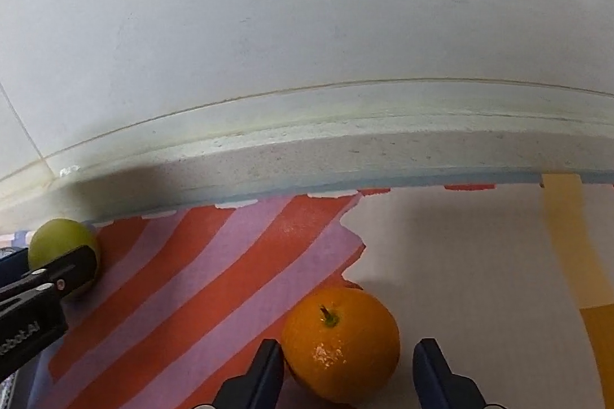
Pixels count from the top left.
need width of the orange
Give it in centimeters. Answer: That'd be about 3.9 cm.
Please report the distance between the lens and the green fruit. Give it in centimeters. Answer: 14.2 cm, roughly.
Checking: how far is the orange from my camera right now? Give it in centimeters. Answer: Maybe 10.1 cm.
